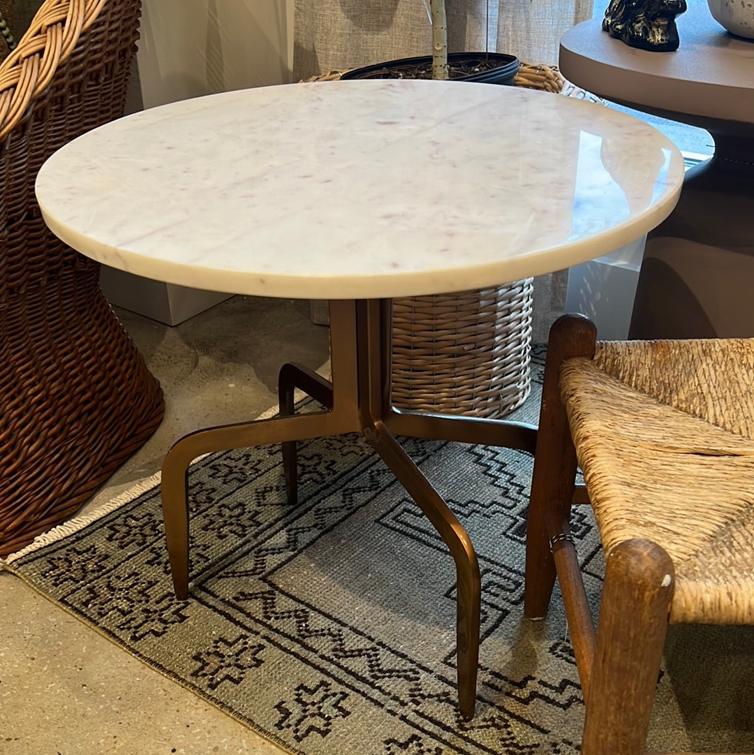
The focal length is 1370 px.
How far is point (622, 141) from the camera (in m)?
1.419
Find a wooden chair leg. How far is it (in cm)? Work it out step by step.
Location: (553, 462)
Opposite edges: (533, 618), (571, 315)
Size in the image = √((571 − 533)² + (618 − 315)²) = 305 px
True size ≈ 33.4 cm
Distance from the camera = focal length × true size ÷ size in the image = 1370 × 33.4 ÷ 305 = 150.0 cm
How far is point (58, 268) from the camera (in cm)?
177.1
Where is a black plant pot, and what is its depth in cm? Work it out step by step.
Location: (456, 66)
Opposite edges: (342, 76), (520, 64)
Size in the image = √((520 − 342)² + (76 − 64)²) = 178 px
True size ≈ 25.2 cm
Distance from the camera = focal length × true size ÷ size in the image = 1370 × 25.2 ÷ 178 = 194.0 cm
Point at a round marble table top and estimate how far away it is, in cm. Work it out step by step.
Location: (357, 189)
Opposite edges: (40, 198), (679, 176)
Size in the image = √((679 − 40)² + (198 − 176)²) = 639 px
True size ≈ 61.6 cm
Distance from the camera = focal length × true size ÷ size in the image = 1370 × 61.6 ÷ 639 = 132.1 cm
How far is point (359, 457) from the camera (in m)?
1.926
